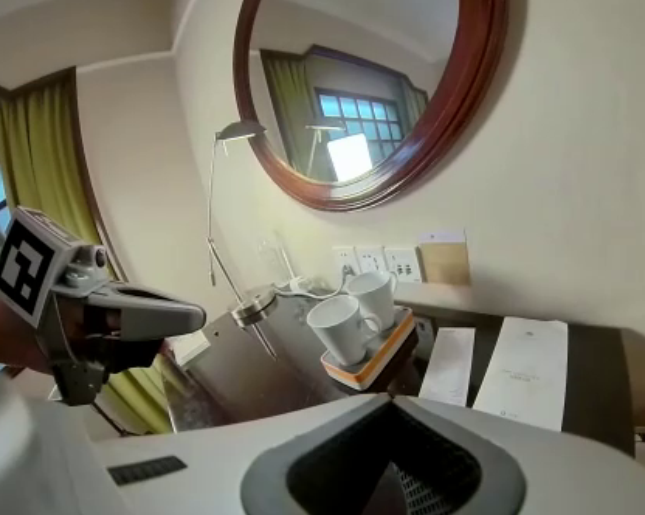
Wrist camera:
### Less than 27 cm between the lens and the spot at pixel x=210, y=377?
no

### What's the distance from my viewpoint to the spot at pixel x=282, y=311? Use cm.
75.0 cm

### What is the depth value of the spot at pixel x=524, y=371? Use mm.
224 mm

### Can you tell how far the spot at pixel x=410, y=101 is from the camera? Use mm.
339 mm

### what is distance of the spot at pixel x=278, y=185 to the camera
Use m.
0.730 m

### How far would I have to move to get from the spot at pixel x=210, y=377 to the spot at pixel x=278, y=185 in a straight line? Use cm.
56.1 cm

